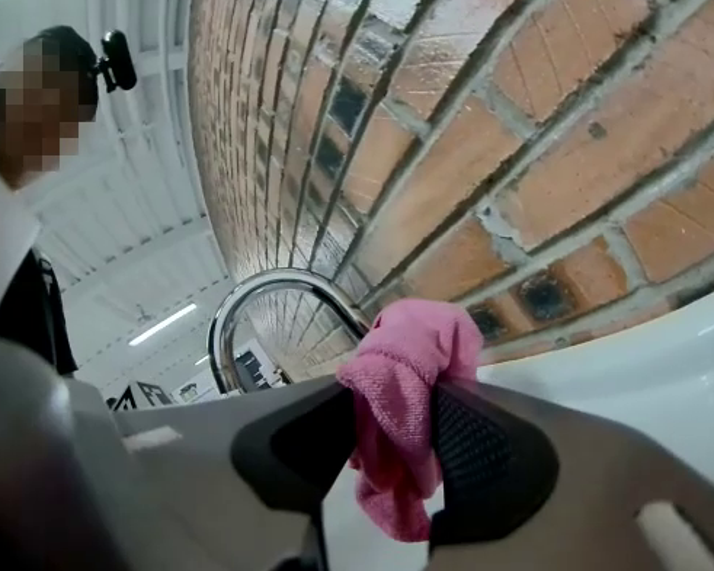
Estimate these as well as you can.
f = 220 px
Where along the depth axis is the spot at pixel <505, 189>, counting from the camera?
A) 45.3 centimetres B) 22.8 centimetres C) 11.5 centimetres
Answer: C
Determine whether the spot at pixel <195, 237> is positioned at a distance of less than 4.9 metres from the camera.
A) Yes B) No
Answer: A
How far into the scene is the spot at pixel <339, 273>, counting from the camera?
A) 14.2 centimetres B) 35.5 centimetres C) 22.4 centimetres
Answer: B
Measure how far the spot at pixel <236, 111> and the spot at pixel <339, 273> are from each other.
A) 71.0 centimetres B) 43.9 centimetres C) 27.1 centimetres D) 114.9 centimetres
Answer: B
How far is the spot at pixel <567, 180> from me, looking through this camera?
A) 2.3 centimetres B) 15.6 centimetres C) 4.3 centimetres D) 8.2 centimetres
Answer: D
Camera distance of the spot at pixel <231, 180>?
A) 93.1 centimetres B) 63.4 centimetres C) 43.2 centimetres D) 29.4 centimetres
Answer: B
